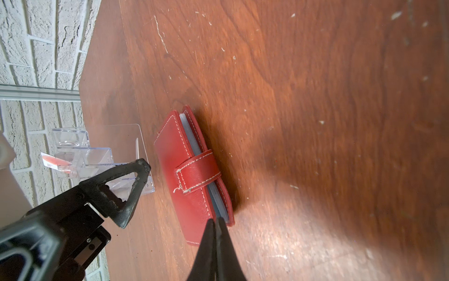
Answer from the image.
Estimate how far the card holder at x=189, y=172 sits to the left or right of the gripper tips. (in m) 0.018 m to the left.
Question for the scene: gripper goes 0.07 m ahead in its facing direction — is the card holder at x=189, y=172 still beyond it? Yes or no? No
